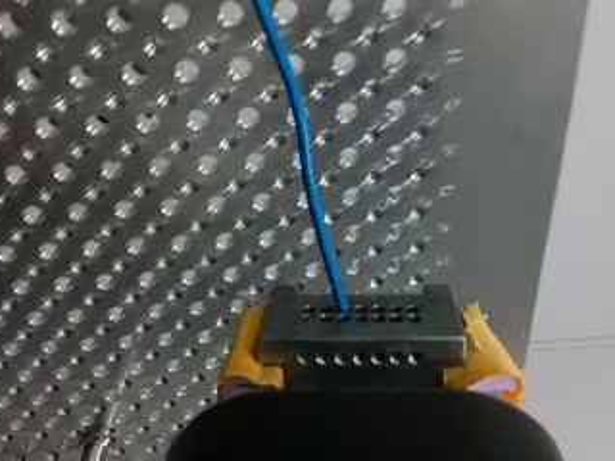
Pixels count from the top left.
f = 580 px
Q1. Give me the difference in range between pixel <49, 289> and pixel <208, 24>, the first being farther. Answer in metres. Roughly is fine.
A1. 0.07 m

Q2. Give me the difference in range between pixel <22, 306> and pixel <525, 93>, the first being farther. Answer in metres. Roughly is fine.
A2. 0.07 m

Q3. Give me the difference in range between pixel <175, 421> and pixel <93, 168>, the first being farther. Answer in metres. Roughly is fine.
A3. 0.09 m

Q4. Work out how far pixel <43, 390> is from the camera's viewpoint. Answer in metres. Roughly is fine.
A4. 0.33 m

